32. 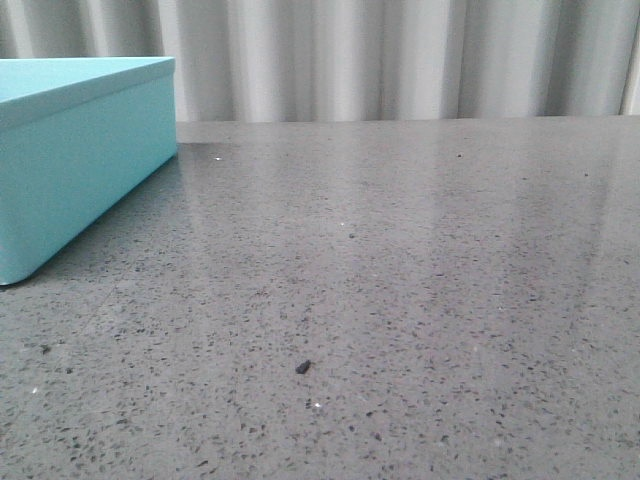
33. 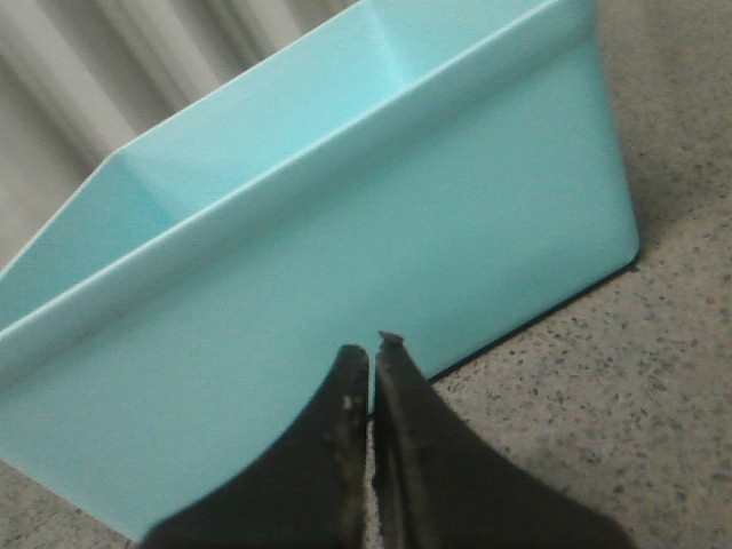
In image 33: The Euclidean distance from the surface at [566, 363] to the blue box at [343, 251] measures 0.09 m.
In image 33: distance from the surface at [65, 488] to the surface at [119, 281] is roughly 0.08 m
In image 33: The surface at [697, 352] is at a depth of 0.17 m.
